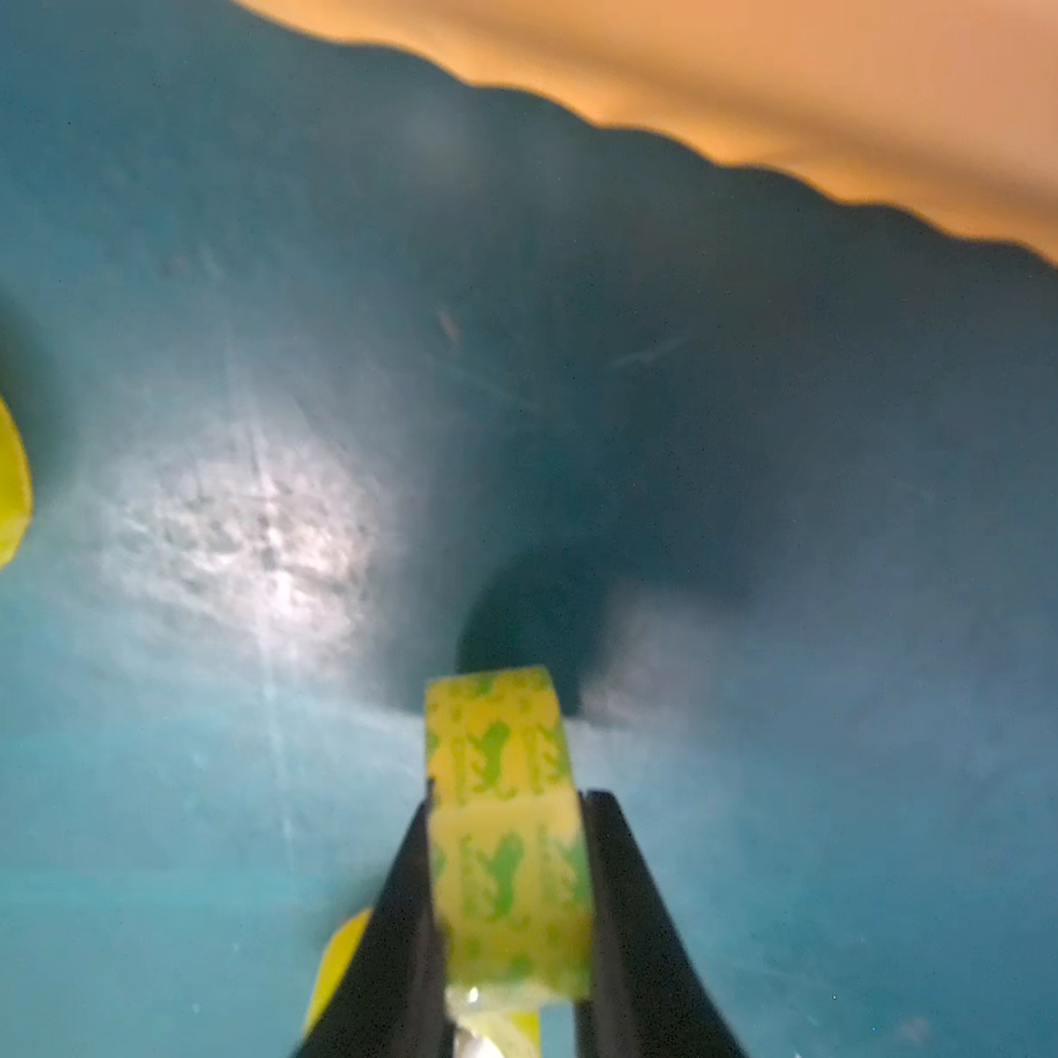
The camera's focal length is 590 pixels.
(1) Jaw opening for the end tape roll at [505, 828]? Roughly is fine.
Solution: The end tape roll at [505, 828]: about 2 cm.
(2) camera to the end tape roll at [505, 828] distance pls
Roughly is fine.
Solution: Somewhere near 7 cm.
